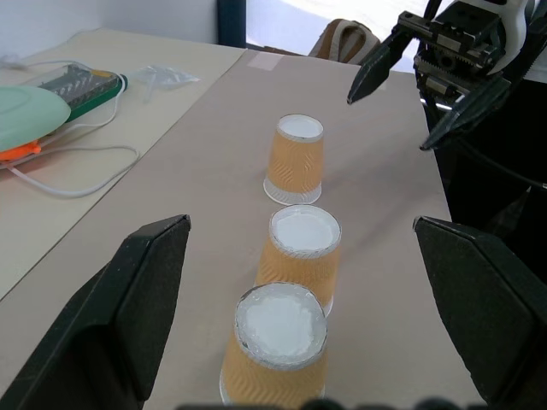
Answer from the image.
[request] Let me know the depth of pixel (76, 260).
[reply] 304 mm.
[request] Let me know the depth of pixel (108, 288).
[reply] 63 mm.
[request] Let me know the depth of pixel (475, 32).
[reply] 218 mm.
[request] Let me know the depth of pixel (427, 73).
[reply] 265 mm.
